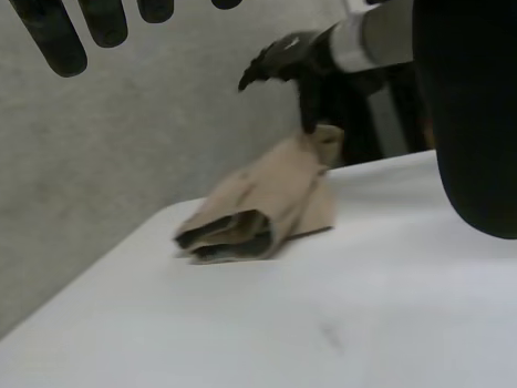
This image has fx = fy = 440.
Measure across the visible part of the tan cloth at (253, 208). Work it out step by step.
True size ~ 22.3 cm
Edges: (179, 244), (320, 177)
Apparent size = sqrt((320 - 179)**2 + (244 - 177)**2) = 156 px
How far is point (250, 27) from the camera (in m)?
1.481
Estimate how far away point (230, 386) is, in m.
0.354
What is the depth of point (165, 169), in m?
0.997
